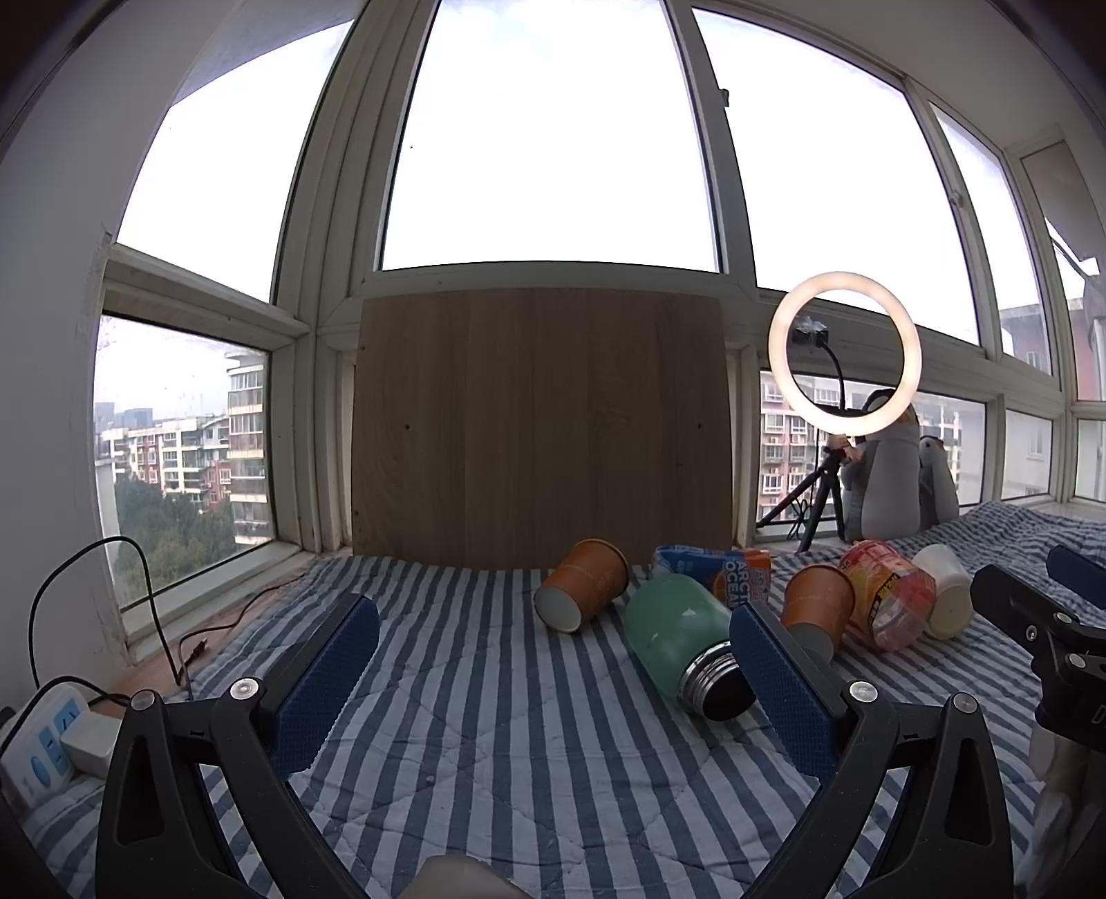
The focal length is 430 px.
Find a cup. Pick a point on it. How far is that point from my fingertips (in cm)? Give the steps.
Where the fingertips would meet: pixel (554, 582), depth ≈ 13.1 cm
Cup: pixel (585, 585), depth ≈ 38.3 cm
Forward = object depth - fingertip depth = 38.3 - 13.1 = 25.2 cm
Right of the fingertips ≈ 2.8 cm
Down from the fingertips ≈ 7.0 cm
Straight-line distance = √(forward² + right² + down²) = √(25.2² + 2.8² + 7.0²) = 26.3 cm
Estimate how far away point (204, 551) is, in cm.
41.6
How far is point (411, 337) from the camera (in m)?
0.580
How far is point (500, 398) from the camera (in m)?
0.581
